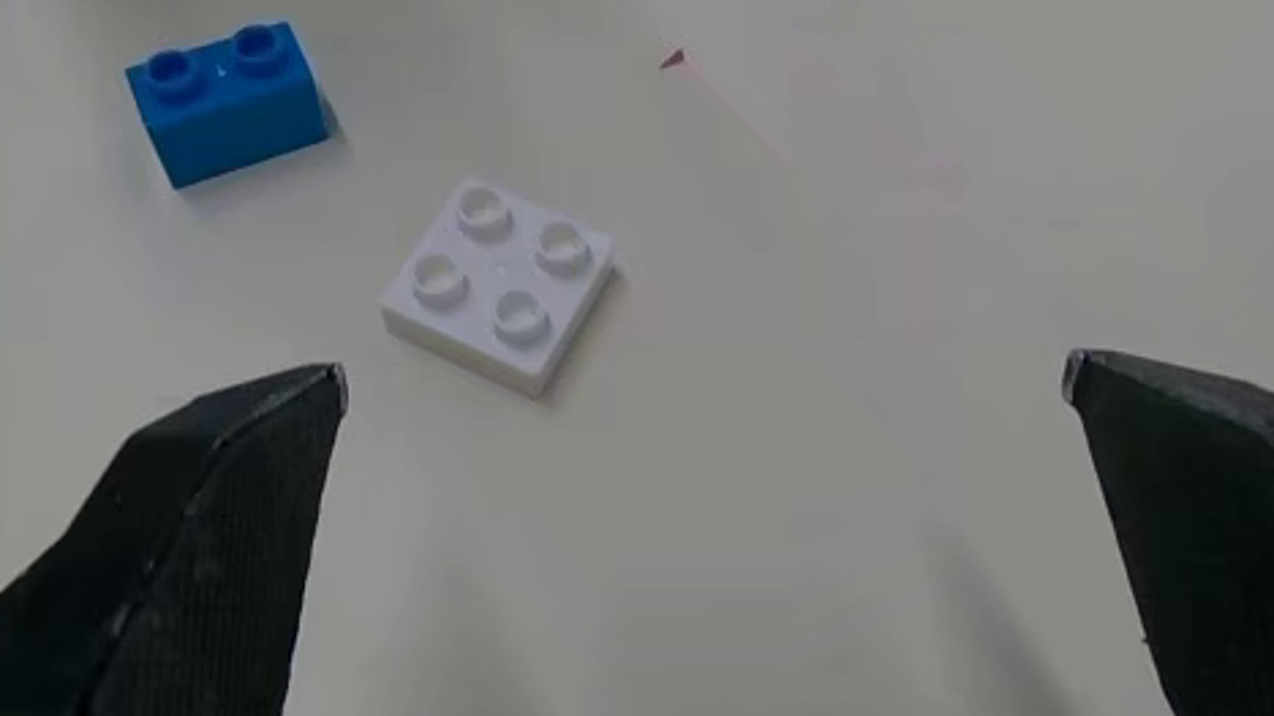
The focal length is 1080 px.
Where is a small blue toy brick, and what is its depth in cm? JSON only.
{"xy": [230, 104], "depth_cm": 20.2}
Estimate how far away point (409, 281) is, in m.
0.20
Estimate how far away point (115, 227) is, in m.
0.21
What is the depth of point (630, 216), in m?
0.22
